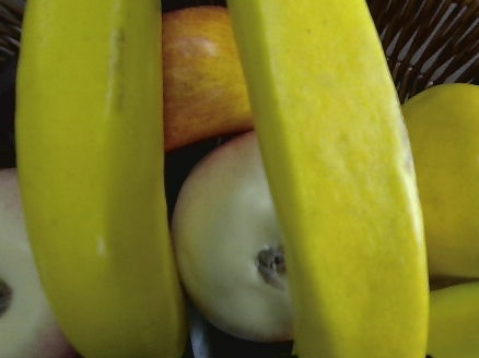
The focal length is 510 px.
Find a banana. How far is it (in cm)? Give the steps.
Pixel: (322, 92)
Opposite edges: (258, 137), (400, 109)
Apparent size = √((400 − 258)² + (137 − 109)²) = 145 px
Actual size ≈ 3.4 cm
Depth = focal length × actual size / apparent size = 510 × 3.4 / 145 = 12.0 cm
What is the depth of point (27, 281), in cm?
17.3
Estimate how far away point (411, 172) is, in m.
0.118
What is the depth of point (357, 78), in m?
0.115
